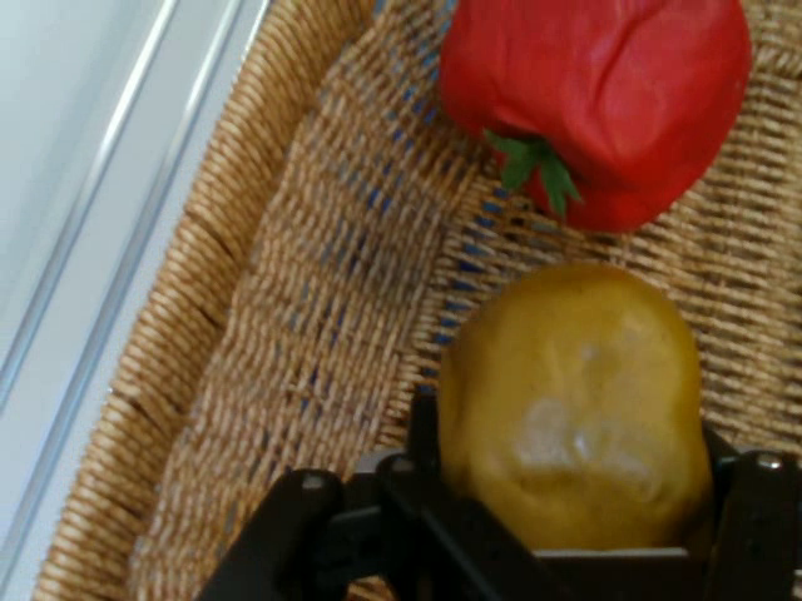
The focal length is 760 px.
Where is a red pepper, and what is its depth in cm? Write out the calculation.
Pixel: (610, 99)
Opposite edges: (450, 115), (736, 115)
Size in the image = 736 - 450 = 286 px
Actual size ~ 7.2 cm
Distance = focal length * actual size / size in the image = 760 * 7.2 / 286 = 19.1 cm
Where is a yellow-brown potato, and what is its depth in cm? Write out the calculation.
Pixel: (572, 422)
Opposite edges: (439, 407), (698, 407)
Size in the image = 698 - 439 = 259 px
Actual size ~ 4.9 cm
Distance = focal length * actual size / size in the image = 760 * 4.9 / 259 = 14.4 cm
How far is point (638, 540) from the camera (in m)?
0.13
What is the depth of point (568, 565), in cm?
11.1
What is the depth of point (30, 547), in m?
0.25
